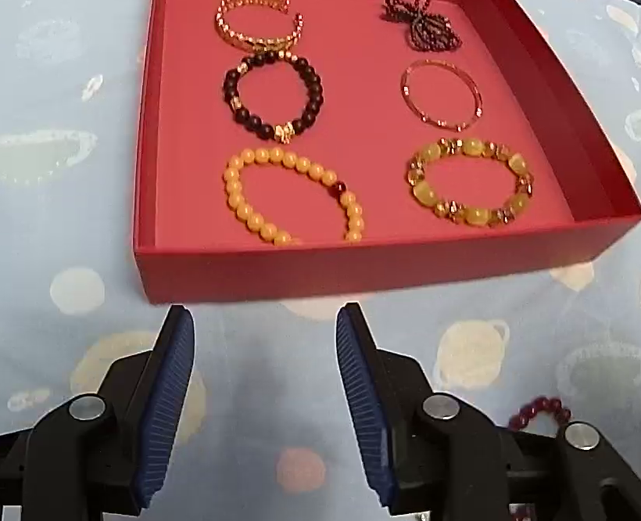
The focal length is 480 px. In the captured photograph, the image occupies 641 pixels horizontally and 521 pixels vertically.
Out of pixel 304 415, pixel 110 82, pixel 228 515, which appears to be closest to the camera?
pixel 228 515

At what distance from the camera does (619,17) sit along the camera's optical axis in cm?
42.5

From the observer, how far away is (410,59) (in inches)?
11.73

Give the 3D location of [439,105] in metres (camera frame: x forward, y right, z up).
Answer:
(0.282, 0.076, 0.093)

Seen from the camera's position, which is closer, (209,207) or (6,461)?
(6,461)

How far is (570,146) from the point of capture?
257 mm

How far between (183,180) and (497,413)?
0.604 ft

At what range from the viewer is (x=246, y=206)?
217 millimetres

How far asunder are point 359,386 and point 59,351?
0.447 ft

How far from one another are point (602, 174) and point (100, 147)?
273 millimetres

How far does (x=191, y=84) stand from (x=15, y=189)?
4.53 inches

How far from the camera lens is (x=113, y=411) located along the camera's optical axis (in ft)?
0.254

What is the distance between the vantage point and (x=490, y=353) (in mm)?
215

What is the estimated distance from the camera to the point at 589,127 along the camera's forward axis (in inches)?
9.42

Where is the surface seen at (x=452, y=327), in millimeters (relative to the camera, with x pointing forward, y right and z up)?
(217, 62, -32)

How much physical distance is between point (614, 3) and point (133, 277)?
59.6 cm

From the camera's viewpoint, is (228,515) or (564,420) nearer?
(228,515)

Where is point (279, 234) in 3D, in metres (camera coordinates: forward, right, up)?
(0.215, -0.018, 0.012)

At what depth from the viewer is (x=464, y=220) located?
24.2cm

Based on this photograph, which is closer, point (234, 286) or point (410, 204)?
point (234, 286)

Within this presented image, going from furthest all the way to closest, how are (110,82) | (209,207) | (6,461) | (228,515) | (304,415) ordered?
(110,82)
(209,207)
(304,415)
(228,515)
(6,461)

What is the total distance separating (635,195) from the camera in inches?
8.38

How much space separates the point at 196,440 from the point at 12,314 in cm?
9.5
